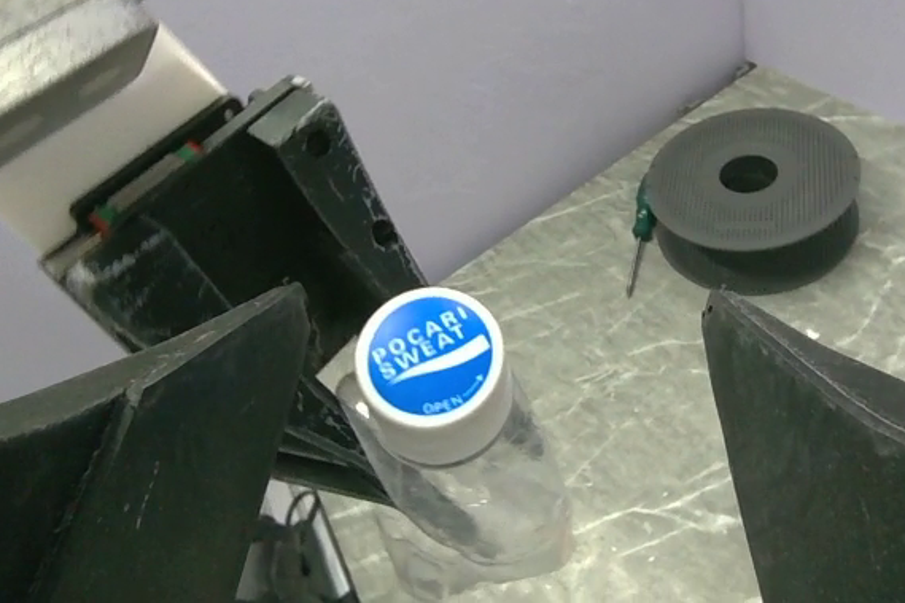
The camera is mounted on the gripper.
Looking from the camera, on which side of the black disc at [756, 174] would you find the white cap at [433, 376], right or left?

left

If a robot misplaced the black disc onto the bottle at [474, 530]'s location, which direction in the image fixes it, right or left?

right

